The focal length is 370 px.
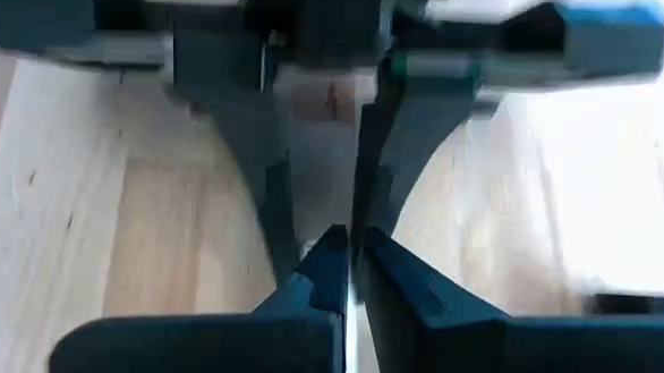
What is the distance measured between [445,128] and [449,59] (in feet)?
0.06

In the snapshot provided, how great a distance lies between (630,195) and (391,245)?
137 millimetres

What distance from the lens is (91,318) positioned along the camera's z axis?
11.5 cm

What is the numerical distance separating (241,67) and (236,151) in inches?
0.91

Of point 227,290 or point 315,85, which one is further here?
point 315,85

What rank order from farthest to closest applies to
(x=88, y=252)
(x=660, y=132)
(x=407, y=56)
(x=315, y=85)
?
1. (x=660, y=132)
2. (x=315, y=85)
3. (x=88, y=252)
4. (x=407, y=56)

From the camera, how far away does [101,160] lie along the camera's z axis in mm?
127

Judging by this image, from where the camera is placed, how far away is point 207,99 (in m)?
0.09

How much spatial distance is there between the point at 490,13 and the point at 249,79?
0.14m

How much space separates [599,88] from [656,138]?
34mm

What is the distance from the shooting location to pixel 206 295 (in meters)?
0.12

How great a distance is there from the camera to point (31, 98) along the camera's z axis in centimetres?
12.7

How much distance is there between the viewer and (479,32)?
3.88 inches

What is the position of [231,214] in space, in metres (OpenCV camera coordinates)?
(-0.036, 0.010, 0.131)

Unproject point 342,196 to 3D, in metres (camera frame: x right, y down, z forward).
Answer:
(0.004, 0.004, 0.140)

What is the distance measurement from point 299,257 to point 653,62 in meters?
0.11

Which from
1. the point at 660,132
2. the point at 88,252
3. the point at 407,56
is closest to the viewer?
the point at 407,56

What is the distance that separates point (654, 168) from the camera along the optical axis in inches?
6.60

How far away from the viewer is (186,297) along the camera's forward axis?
4.80 inches

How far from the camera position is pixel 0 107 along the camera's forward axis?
124 millimetres

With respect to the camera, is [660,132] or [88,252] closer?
[88,252]

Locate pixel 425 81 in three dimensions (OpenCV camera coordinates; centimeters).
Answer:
(2.4, -2.8, 9.6)

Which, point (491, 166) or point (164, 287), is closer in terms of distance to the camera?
point (164, 287)
